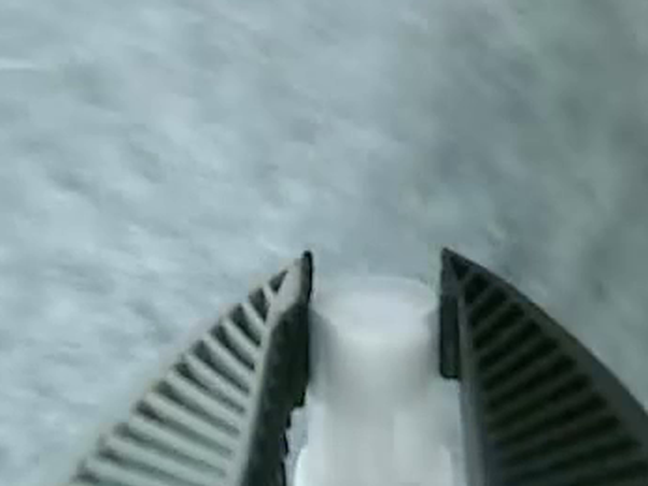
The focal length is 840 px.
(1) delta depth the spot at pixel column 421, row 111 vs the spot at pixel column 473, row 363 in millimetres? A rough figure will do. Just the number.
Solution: 103
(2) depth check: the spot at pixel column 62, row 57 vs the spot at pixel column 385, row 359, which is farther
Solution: spot at pixel column 62, row 57
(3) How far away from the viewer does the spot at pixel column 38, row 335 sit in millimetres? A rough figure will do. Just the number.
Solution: 222
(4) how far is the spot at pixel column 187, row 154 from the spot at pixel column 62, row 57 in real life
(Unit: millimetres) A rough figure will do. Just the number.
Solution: 43
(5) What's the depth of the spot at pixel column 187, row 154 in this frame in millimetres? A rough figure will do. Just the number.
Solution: 220
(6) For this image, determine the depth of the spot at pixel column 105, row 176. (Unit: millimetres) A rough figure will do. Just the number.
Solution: 223
